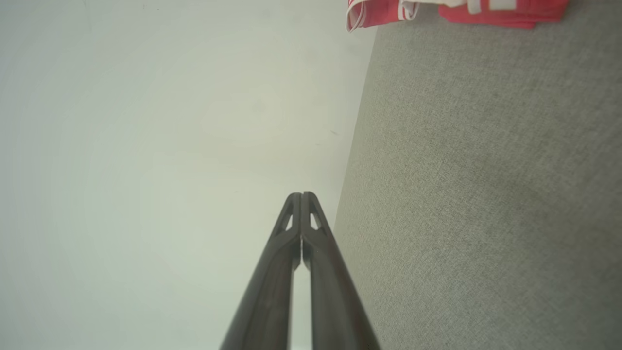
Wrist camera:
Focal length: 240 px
<question>Which is the far one, pixel (456, 249) or pixel (58, 232)? Answer in JSON.</question>
<answer>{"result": "pixel (58, 232)"}</answer>
<question>Do you think pixel (113, 85) or pixel (537, 80) is closer to the camera? Answer in JSON.</question>
<answer>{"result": "pixel (537, 80)"}</answer>
<question>Quick one: depth of pixel (228, 260)? In meters, please. Answer in JSON.</question>
<answer>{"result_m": 0.629}</answer>
<question>what is distance between pixel (58, 232) and pixel (146, 128)
In meters, please. Answer in JSON.</question>
<answer>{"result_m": 0.347}</answer>
<question>Looking at this photo, is pixel (146, 128) farther from the camera than pixel (477, 68)? Answer in JSON.</question>
<answer>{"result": true}</answer>
<question>Taking depth into account, what's the distance between pixel (477, 68) and pixel (228, 260)? In meters, please. Answer in JSON.</question>
<answer>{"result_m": 0.633}</answer>
